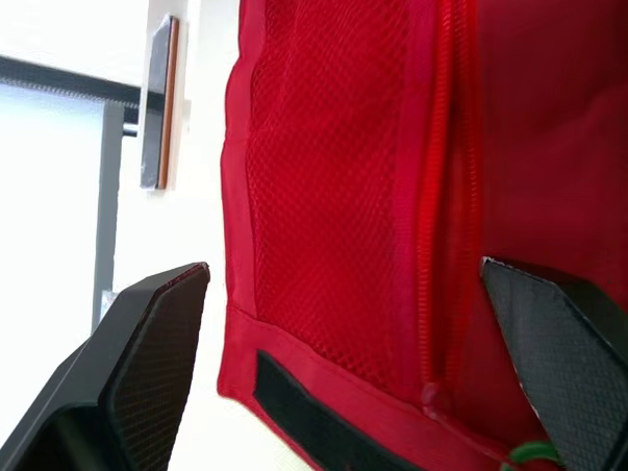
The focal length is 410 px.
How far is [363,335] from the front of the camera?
0.122 meters

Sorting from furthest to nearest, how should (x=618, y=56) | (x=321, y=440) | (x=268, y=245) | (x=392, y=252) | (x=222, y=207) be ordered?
(x=222, y=207)
(x=268, y=245)
(x=321, y=440)
(x=392, y=252)
(x=618, y=56)

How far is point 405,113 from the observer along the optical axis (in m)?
0.107

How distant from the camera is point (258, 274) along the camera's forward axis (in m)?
0.178

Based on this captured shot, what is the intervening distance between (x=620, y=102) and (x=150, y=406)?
0.103 metres

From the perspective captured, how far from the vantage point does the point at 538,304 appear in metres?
0.077

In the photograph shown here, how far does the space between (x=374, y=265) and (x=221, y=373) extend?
133 mm

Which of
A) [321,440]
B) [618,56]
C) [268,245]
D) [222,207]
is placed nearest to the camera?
[618,56]

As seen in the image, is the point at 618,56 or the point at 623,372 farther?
the point at 618,56

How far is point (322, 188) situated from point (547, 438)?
0.304 ft

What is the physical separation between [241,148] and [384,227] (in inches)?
3.99

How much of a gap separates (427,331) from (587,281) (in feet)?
0.121

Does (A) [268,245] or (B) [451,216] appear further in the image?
(A) [268,245]

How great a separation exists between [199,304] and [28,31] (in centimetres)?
67.0

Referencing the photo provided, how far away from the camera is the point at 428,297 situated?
9.7cm

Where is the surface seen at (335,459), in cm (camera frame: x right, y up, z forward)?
(0.7, -7.3, 13.2)

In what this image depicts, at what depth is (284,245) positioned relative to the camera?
0.161 meters

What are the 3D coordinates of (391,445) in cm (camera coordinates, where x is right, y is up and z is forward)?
(2.1, -5.7, 10.9)

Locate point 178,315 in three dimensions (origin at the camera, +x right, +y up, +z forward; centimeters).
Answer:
(-2.7, -1.6, 8.0)

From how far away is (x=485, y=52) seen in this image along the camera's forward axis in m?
0.090

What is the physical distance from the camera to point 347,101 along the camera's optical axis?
127mm

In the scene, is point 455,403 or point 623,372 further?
point 455,403

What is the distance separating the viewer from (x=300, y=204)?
15.1 centimetres
